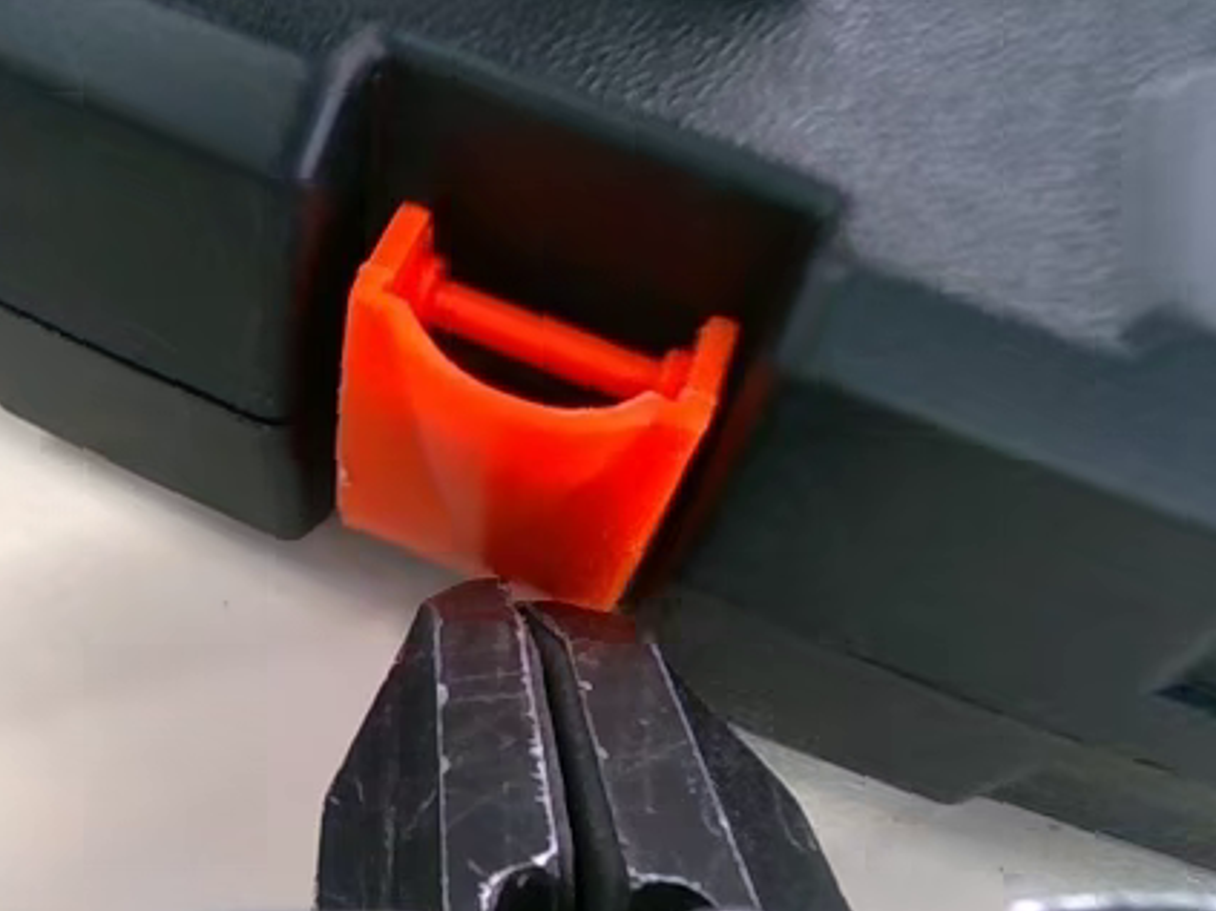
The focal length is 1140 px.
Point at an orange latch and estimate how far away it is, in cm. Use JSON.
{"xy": [521, 438], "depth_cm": 8.0}
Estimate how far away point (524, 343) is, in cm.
8.5
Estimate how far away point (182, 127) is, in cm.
7.7
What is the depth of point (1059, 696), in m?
0.091
